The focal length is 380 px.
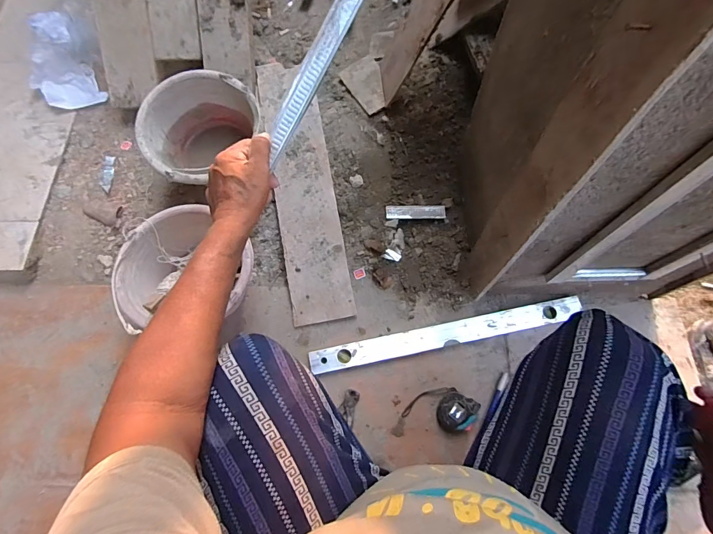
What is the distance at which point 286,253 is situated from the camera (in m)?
0.842

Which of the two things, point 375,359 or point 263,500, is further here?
point 375,359

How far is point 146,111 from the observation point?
2.563 ft

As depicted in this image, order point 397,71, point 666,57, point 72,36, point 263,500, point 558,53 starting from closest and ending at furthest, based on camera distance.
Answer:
point 666,57
point 263,500
point 558,53
point 397,71
point 72,36

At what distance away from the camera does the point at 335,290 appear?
82.8cm

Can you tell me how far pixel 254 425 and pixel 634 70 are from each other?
475 millimetres

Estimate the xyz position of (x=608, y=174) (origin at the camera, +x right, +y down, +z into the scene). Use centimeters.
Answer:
(27.9, -10.2, 42.1)

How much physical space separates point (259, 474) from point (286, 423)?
0.052 m

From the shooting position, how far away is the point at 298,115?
508 mm

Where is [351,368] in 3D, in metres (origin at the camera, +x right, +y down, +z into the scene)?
(-0.010, 0.209, 0.779)

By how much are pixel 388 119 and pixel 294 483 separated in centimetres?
79.5

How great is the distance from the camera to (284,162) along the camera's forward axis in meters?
0.873

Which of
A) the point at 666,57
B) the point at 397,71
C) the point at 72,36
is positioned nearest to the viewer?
the point at 666,57

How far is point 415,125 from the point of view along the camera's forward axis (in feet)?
3.012

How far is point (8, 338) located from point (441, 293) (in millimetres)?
944

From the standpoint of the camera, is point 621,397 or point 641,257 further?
point 641,257

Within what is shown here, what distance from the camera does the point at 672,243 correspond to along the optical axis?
1.930 ft

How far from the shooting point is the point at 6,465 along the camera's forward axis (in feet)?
2.411

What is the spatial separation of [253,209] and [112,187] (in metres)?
0.651

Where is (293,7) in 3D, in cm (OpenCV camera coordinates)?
(-18.3, -74.6, 109.2)

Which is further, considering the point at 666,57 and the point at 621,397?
the point at 621,397

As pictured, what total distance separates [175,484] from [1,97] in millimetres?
1231

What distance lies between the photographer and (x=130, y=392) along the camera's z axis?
34.3 centimetres
